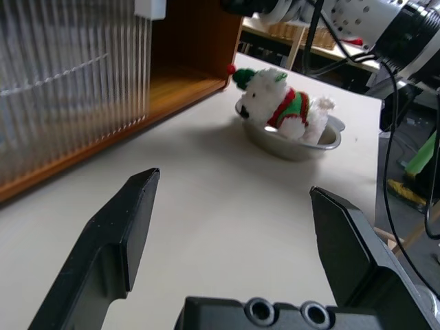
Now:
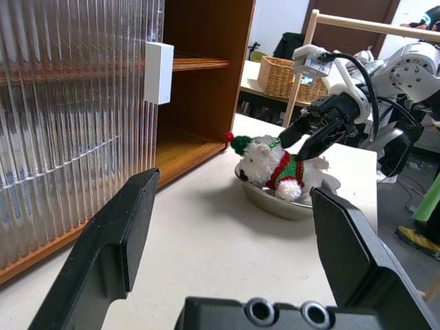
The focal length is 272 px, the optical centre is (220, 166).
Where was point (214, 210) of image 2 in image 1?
[212, 147]
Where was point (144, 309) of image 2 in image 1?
hidden
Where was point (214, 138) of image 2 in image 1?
[213, 75]
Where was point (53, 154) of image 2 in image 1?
[32, 69]
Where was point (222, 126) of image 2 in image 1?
[222, 62]
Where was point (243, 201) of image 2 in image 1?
[243, 141]
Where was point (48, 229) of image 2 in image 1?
[34, 156]
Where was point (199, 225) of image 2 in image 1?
[197, 162]
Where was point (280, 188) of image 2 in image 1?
[283, 126]
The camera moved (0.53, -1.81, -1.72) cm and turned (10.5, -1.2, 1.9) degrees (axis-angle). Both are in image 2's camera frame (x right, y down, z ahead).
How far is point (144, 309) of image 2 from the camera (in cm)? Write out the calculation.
Same point in image 1: hidden, so can't triangulate
Depth by eye ≈ 21.6 cm
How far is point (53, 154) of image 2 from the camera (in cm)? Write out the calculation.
Same point in image 1: (32, 69)
Lens distortion: small
Without the rotation = (32, 69) rotated by (-10.5, 1.2, -1.9) degrees = (46, 129)
Disparity in y = 129 − 154 = -25 px
Pixels from centre = 129 − 166 = -37 px
Depth = (focal length × move down − pixels from centre × move ahead) ÷ disparity = (272 × (-1.81) − (-37) × (-1.72)) ÷ (-25) = (-492.32 − 63.64) ÷ (-25) = -555.96 ÷ (-25) = 22.2 cm
